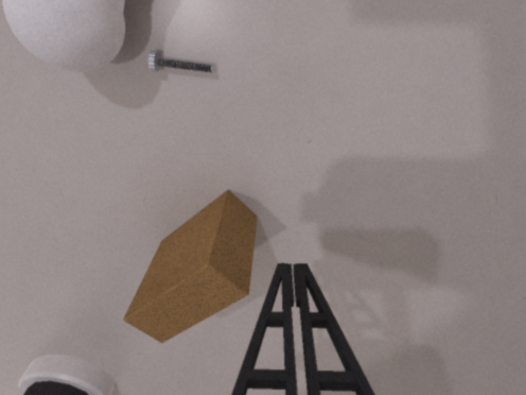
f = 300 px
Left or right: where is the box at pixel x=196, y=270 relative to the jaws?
Left.
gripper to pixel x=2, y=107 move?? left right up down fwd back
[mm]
161 millimetres left, 41 millimetres up, 77 millimetres forward.
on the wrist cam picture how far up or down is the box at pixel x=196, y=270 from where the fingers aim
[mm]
15 millimetres down.
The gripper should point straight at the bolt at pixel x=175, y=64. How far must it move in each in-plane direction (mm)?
56 millimetres left, 66 millimetres up.
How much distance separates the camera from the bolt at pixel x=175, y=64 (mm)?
149 millimetres.
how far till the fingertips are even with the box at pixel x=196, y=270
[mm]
11 millimetres.
